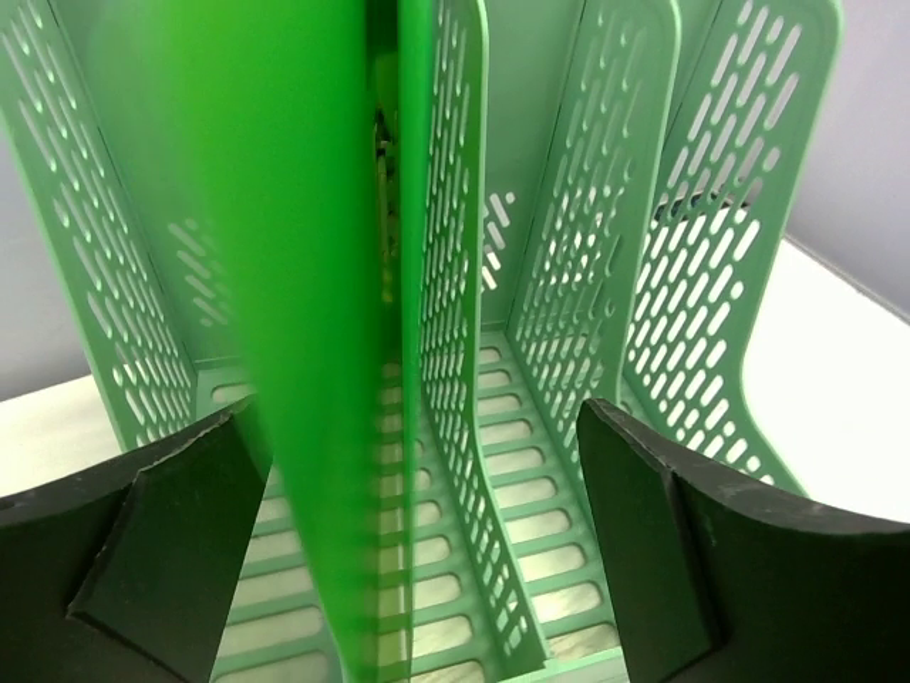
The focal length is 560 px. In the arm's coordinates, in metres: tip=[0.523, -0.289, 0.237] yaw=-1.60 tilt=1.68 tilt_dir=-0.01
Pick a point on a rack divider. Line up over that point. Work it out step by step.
Rack divider: pixel (442, 357)
Spot straight below the gripper: (401, 647)
Error right in the picture ≈ 0.013 m
Error up in the picture ≈ 0.131 m
Picture right, in the arm's axes = (cos(yaw), sin(yaw)) = (cos(-1.60), sin(-1.60)) = (-0.029, -1.000)
Picture up, in the arm's axes = (-sin(yaw), cos(yaw)) = (1.000, -0.029)
Move = error right · picture right + error up · picture up = 0.013 · (-0.029, -1.000) + 0.131 · (1.000, -0.029) = (0.131, -0.017) m
Target = tip + move = (0.523, -0.289) + (0.131, -0.017) = (0.654, -0.306) m
Distance to move = √(0.131² + (-0.017)²) = 0.132 m
Lined up before the move (within 0.02 m)? 0.132 ≥ 0.02, so no
